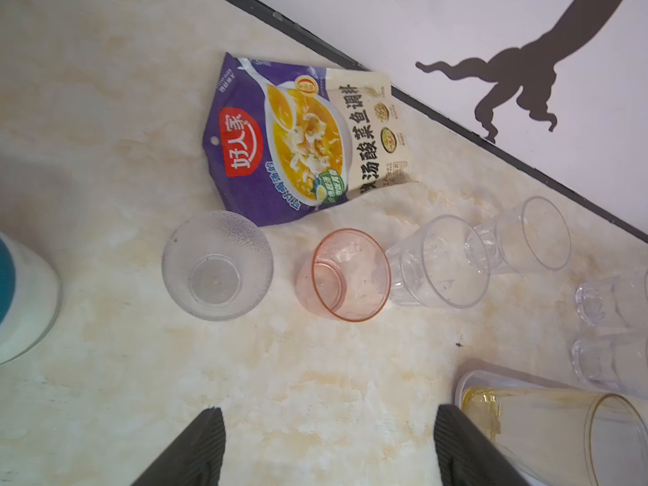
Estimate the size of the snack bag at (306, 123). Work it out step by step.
Actual size ≈ 22.5 cm
Opposite edges: (206, 151), (391, 101)
Size in pixels = sqrt((391 - 206)^2 + (151 - 101)^2) = 192 px
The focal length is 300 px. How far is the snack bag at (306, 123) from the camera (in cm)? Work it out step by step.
Depth = focal length * actual size / size in pixels = 300 * 22.5 / 192 = 35.2 cm
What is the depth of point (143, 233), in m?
0.266
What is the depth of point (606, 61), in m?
0.388
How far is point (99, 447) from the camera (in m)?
0.223
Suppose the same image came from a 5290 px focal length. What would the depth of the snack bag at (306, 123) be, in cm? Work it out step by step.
Depth = focal length * actual size / size in pixels = 5290 * 22.5 / 192 = 619.9 cm
